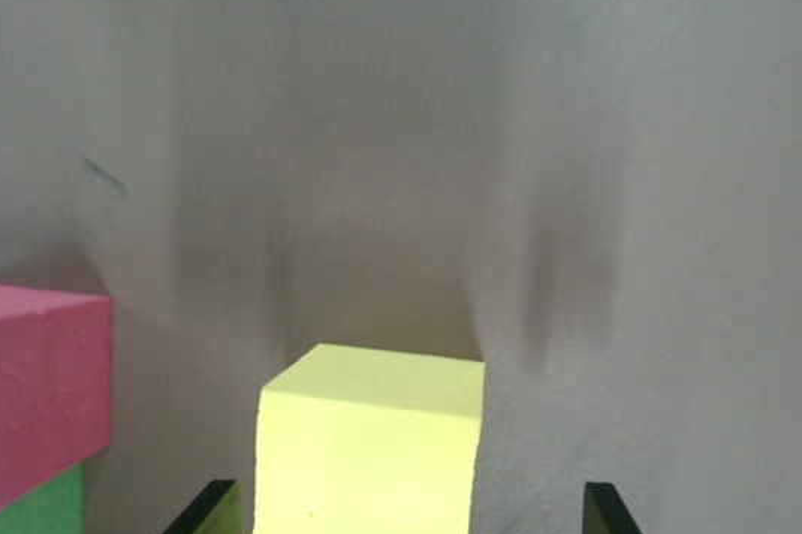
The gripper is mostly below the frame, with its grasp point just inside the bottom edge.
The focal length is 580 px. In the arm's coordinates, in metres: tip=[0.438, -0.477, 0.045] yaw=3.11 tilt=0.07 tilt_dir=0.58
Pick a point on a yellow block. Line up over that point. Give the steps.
Yellow block: at (370, 433)
Where the gripper would land: (412, 515)
Gap right in the picture ≈ -0.010 m
Gap up in the picture ≈ 0.027 m
Picture right, in the arm's axes = (cos(yaw), sin(yaw)) = (cos(3.11), sin(3.11)) = (-1.000, 0.032)
Picture up, in the arm's axes = (-sin(yaw), cos(yaw)) = (-0.032, -1.000)
Move = gap right × picture right + gap up × picture up = -0.010 × (-1.000, 0.032) + 0.027 × (-0.032, -1.000) = (0.009, -0.027) m
New position = tip + move = (0.438, -0.477) + (0.009, -0.027) = (0.447, -0.504) m
Distance to move = √(0.009² + (-0.027)²) = 0.028 m
Already lined up (within 0.02 m)? 0.028 ≥ 0.02, so no
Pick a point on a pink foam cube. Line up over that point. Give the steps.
Pink foam cube: at (36, 343)
Where the gripper would land: (412, 515)
Gap right in the picture ≈ -0.123 m
Gap up in the picture ≈ 0.047 m
Picture right, in the arm's axes = (cos(yaw), sin(yaw)) = (cos(3.11), sin(3.11)) = (-1.000, 0.032)
Picture up, in the arm's axes = (-sin(yaw), cos(yaw)) = (-0.032, -1.000)
Move = gap right × picture right + gap up × picture up = -0.123 × (-1.000, 0.032) + 0.047 × (-0.032, -1.000) = (0.121, -0.051) m
New position = tip + move = (0.438, -0.477) + (0.121, -0.051) = (0.559, -0.528) m
Distance to move = √(0.121² + (-0.051)²) = 0.131 m
Already lined up (within 0.02 m)? 0.131 ≥ 0.02, so no
